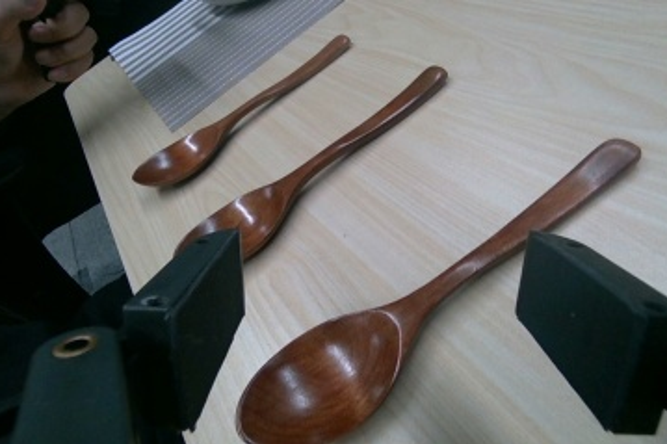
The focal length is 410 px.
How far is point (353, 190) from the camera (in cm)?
21.4
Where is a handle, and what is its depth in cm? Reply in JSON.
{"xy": [430, 78], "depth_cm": 23.3}
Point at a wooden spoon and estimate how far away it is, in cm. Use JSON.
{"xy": [255, 212], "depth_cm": 22.3}
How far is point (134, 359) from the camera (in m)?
0.07
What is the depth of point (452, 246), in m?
0.17
